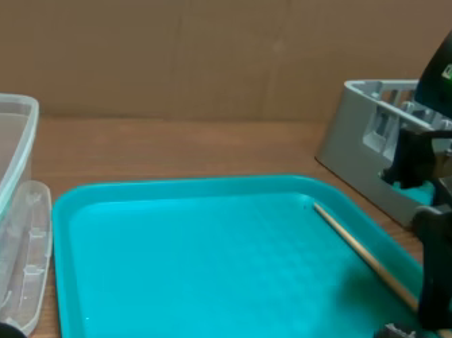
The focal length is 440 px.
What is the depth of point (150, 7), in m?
0.55
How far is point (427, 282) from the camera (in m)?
0.31
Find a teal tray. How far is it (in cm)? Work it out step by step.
Position in the image: (224, 305)
Endpoints: (58, 300), (398, 300)
Size in pixels = 398 - 58 = 340 px
Physical size ≈ 26.6 cm
Distance from the camera = focal length * physical size / size in pixels = 440 * 26.6 / 340 = 34.4 cm
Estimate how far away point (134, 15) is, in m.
0.56
